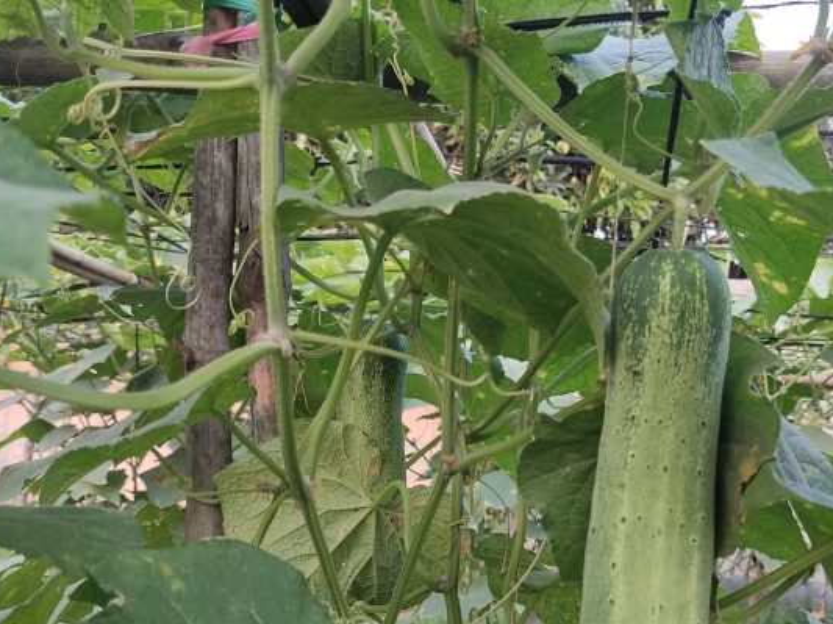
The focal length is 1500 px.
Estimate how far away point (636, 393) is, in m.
0.702
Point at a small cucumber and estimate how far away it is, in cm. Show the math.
Location: (386, 435)
Opposite edges: (383, 341), (383, 601)
Apparent span = 601 − 341 = 260 px
Physical span ≈ 17.0 cm
Distance = focal length × physical span / apparent span = 1500 × 17.0 / 260 = 98.1 cm
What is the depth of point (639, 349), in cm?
70.5
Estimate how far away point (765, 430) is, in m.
0.696
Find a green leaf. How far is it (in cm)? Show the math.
Location: (485, 247)
Opposite edges: (288, 191), (604, 291)
Apparent span = √((604 − 288)² + (291 − 191)²) = 331 px
Physical span ≈ 15.2 cm
Distance = focal length × physical span / apparent span = 1500 × 15.2 / 331 = 68.9 cm
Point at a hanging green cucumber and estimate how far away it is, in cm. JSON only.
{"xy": [655, 509], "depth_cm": 69.1}
